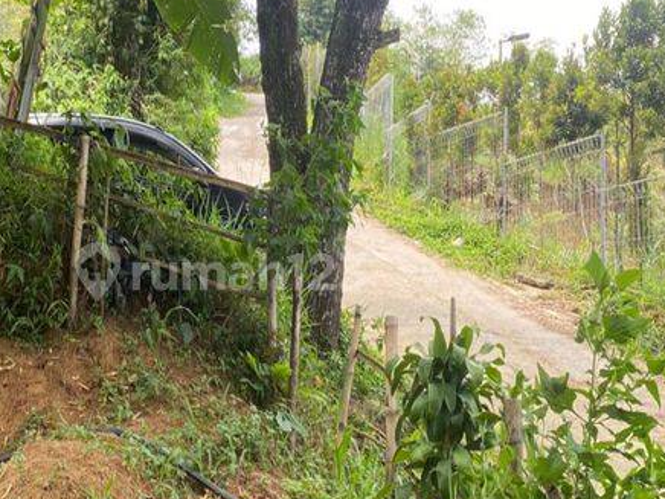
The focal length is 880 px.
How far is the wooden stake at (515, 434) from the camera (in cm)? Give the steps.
Endpoints: (509, 396), (520, 471)
Real size ~ 29.2 cm
Size in pixels = sqrt((520 - 509)**2 + (471 - 396)**2) = 76 px
Distance = focal length * real size / size in pixels = 880 * 29.2 / 76 = 338.1 cm
